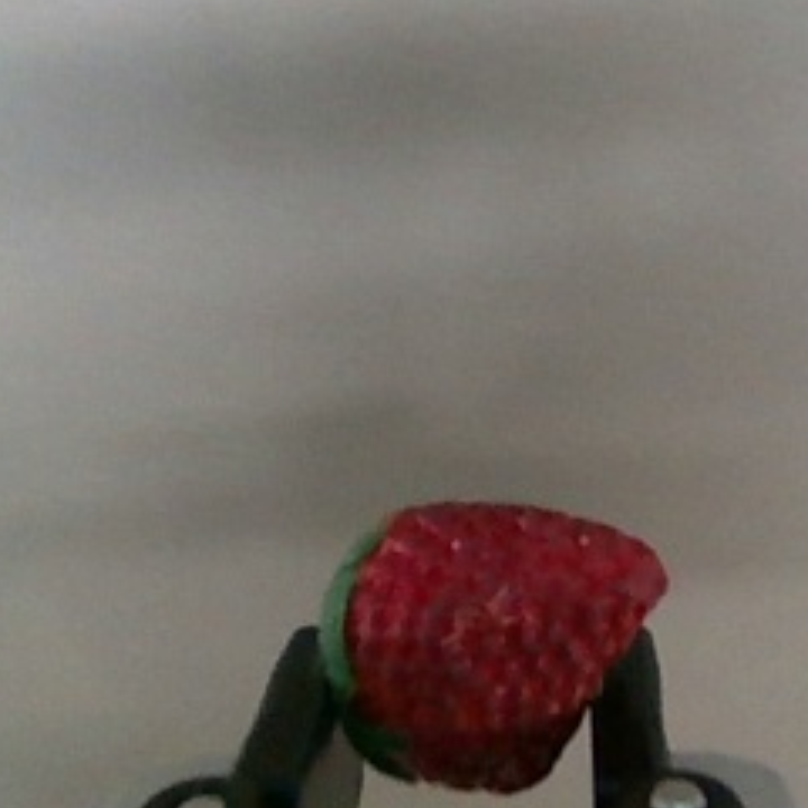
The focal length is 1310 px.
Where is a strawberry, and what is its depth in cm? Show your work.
Location: (476, 617)
Opposite edges: (381, 768), (549, 508)
Span in the image = sqrt((549 - 381)^2 + (768 - 508)^2) = 310 px
Real span: about 3.4 cm
Distance = focal length * real span / span in the image = 1310 * 3.4 / 310 = 14.4 cm
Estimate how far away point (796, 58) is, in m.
0.225
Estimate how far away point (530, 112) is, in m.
0.234
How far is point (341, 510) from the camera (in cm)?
26.4
